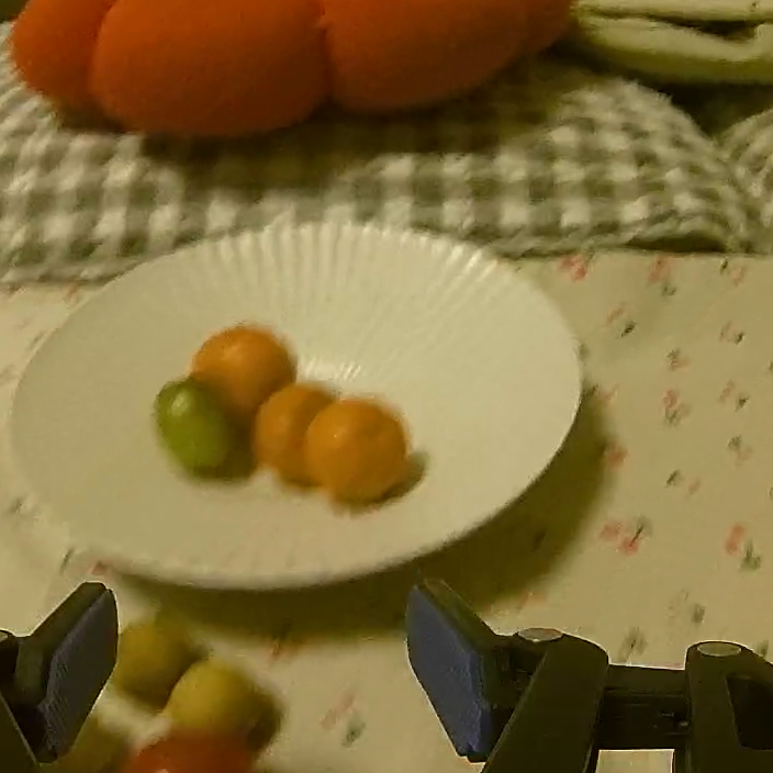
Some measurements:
Prompt: More than 5.2 cm wide: is that true of the green oval fruit at (198, 433)? (Y/N)
Response: N.

Prompt: Give me a length estimate for the green oval fruit at (198, 433). No need to be exact. Use a full sentence.
Response: The physical length of the green oval fruit at (198, 433) comes to roughly 4 cm.

Prompt: Give an estimate of the distance between the white plate at (424, 324) and the orange pumpkin cushion at (400, 2). No need to be exact. Use a full sentence.
Response: distance from the white plate at (424, 324) to the orange pumpkin cushion at (400, 2) is roughly 18 cm

Prompt: between the green oval fruit at (198, 433) and the white plate at (424, 324) which is further from camera
Use a full sentence.
Response: Of the green oval fruit at (198, 433) and the white plate at (424, 324), the one farther from the camera is the white plate.

